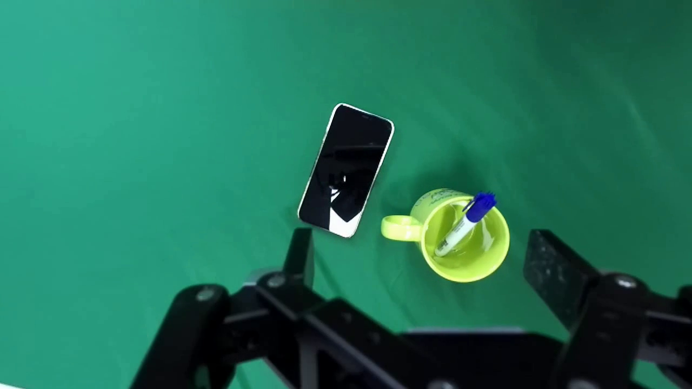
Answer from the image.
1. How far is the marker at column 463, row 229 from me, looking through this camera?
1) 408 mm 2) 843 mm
1
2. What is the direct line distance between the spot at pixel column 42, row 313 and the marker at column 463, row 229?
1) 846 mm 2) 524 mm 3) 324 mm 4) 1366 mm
2
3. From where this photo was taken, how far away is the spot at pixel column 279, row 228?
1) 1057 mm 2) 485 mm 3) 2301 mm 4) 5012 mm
2
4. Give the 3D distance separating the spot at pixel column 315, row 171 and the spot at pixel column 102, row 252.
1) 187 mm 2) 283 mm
2
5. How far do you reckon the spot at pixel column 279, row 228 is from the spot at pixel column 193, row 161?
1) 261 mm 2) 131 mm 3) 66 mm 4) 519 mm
2
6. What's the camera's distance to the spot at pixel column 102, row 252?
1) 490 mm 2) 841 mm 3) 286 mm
1
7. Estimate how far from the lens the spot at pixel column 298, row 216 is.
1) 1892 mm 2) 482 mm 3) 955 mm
2
